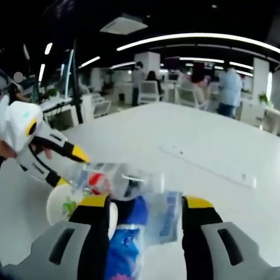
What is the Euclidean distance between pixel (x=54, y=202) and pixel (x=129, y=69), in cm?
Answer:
508.7 centimeters
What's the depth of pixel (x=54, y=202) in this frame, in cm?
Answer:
11.0 centimeters
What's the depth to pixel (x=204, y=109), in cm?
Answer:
217.1 centimeters
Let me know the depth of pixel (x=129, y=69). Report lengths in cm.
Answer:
431.2 centimeters
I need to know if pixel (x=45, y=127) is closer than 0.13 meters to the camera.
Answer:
no
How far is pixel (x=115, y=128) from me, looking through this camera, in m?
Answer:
0.520 meters
